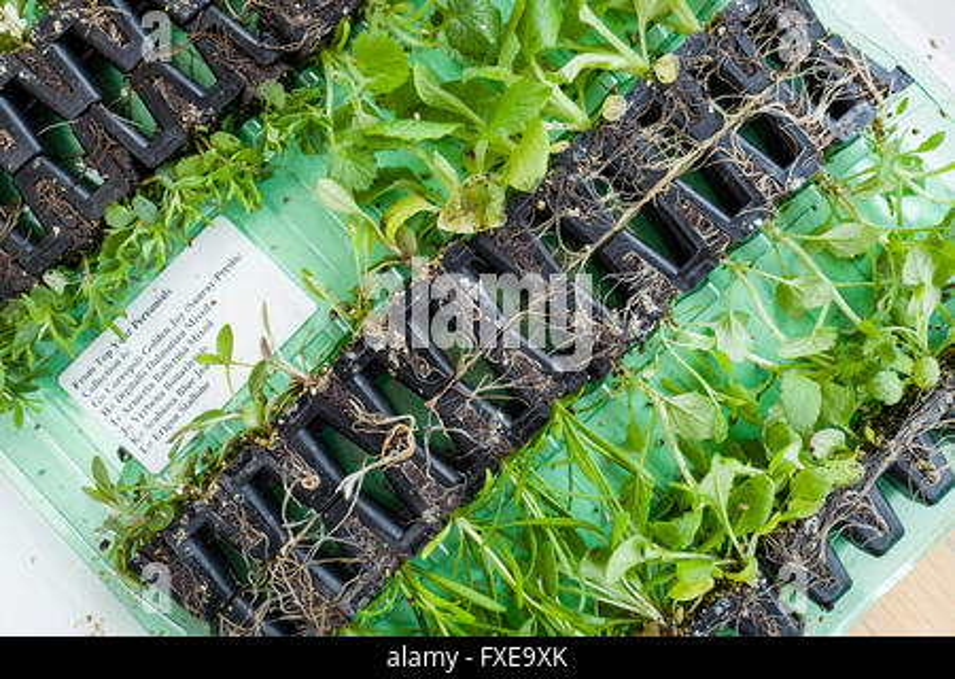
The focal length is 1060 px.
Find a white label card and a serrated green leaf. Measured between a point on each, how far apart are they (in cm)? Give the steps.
White label card: at (179, 336), depth ≈ 45.0 cm
Serrated green leaf: at (529, 160), depth ≈ 37.5 cm
Offset in the image plane ≈ 15.7 cm
Depth offset = 45.0 − 37.5 = 7.5 cm
Distance = √(offset in the image plane² + depth offset²) = √(15.7² + 7.5²) = 17.4 cm
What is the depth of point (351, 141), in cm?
40.3
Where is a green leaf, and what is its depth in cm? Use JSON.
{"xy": [412, 130], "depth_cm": 38.0}
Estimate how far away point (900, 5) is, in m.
0.45
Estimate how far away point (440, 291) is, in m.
0.40
